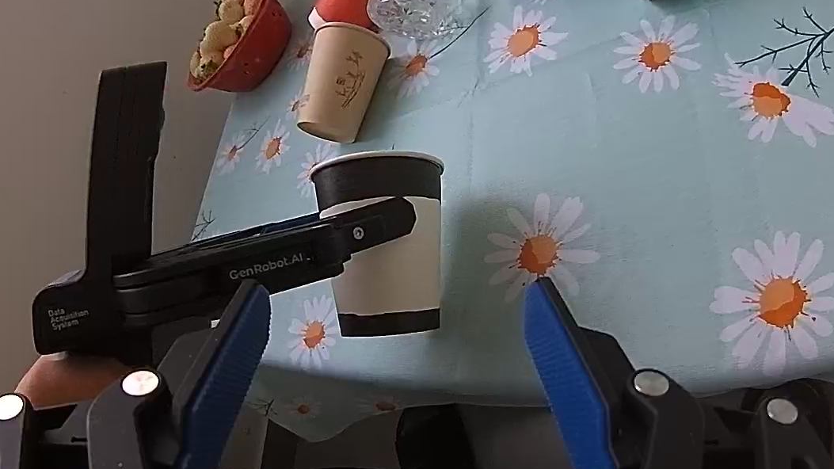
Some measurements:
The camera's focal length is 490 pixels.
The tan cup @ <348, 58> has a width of six centimetres.
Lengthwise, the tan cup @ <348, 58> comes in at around ten centimetres.
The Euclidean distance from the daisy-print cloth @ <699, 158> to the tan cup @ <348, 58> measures twenty-eight centimetres.
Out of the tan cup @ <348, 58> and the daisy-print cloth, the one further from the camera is the tan cup.
